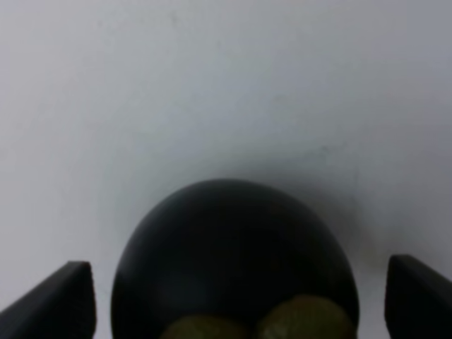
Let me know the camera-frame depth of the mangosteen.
I'd estimate 92mm.
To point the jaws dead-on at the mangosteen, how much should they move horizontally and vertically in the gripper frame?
Needs 3mm to the left and 24mm up to point at the mangosteen.
